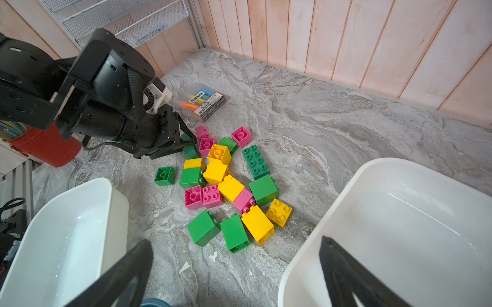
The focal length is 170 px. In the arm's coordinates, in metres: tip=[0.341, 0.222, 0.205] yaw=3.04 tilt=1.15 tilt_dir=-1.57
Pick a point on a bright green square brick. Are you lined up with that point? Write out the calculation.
Bright green square brick: pixel (204, 227)
Going straight down, the gripper lands at: (264, 276)
Error right in the image ≈ -0.083 m
Error up in the image ≈ 0.059 m
Image right, in the arm's axes = (cos(yaw), sin(yaw)) = (cos(3.04), sin(3.04)) = (-0.995, 0.101)
Image up, in the arm's axes = (-sin(yaw), cos(yaw)) = (-0.101, -0.995)
Move = error right × image right + error up × image up = -0.083 × (-0.995, 0.101) + 0.059 × (-0.101, -0.995) = (0.077, -0.067) m
Target = tip + move = (0.341, 0.222) + (0.077, -0.067) = (0.418, 0.155) m
Distance to move = √(0.077² + (-0.067)²) = 0.102 m
Lined up (within 0.02 m)? 0.102 ≥ 0.02, so no
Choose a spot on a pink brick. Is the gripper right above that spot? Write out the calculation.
Pink brick: pixel (212, 197)
Going straight down, the gripper lands at: (264, 276)
Error right in the image ≈ -0.075 m
Error up in the image ≈ 0.108 m
Image right, in the arm's axes = (cos(yaw), sin(yaw)) = (cos(3.04), sin(3.04)) = (-0.995, 0.101)
Image up, in the arm's axes = (-sin(yaw), cos(yaw)) = (-0.101, -0.995)
Move = error right × image right + error up × image up = -0.075 × (-0.995, 0.101) + 0.108 × (-0.101, -0.995) = (0.064, -0.115) m
Target = tip + move = (0.341, 0.222) + (0.064, -0.115) = (0.405, 0.107) m
Distance to move = √(0.064² + (-0.115)²) = 0.132 m
Lined up (within 0.02 m)? 0.132 ≥ 0.02, so no
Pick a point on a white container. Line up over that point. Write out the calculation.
White container: pixel (74, 241)
Going straight down, the gripper lands at: (264, 276)
Error right in the image ≈ -0.366 m
Error up in the image ≈ 0.063 m
Image right, in the arm's axes = (cos(yaw), sin(yaw)) = (cos(3.04), sin(3.04)) = (-0.995, 0.101)
Image up, in the arm's axes = (-sin(yaw), cos(yaw)) = (-0.101, -0.995)
Move = error right × image right + error up × image up = -0.366 × (-0.995, 0.101) + 0.063 × (-0.101, -0.995) = (0.358, -0.100) m
Target = tip + move = (0.341, 0.222) + (0.358, -0.100) = (0.699, 0.122) m
Distance to move = √(0.358² + (-0.100)²) = 0.372 m
Lined up already (within 0.02 m)? 0.372 ≥ 0.02, so no
